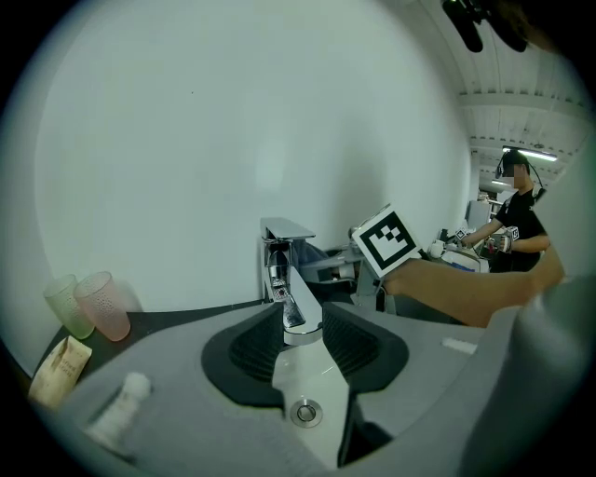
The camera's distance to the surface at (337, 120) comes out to 0.25 meters.
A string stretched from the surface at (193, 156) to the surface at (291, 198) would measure 0.18 meters.
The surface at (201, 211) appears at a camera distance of 0.19 meters.
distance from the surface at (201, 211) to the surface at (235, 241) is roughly 0.07 meters
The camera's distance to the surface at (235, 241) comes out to 0.23 meters.
